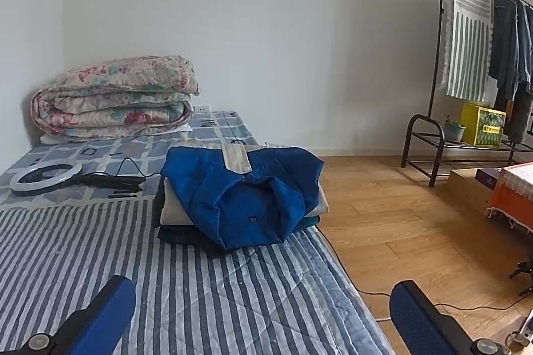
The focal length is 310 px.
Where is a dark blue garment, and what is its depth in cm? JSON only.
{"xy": [256, 207], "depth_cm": 52.3}
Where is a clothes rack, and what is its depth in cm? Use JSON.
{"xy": [436, 140], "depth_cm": 195.9}
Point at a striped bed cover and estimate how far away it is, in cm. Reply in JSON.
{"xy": [237, 338], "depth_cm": 38.4}
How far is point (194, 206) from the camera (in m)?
0.493
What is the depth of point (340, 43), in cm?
184.7
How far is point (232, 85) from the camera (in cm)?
180.6
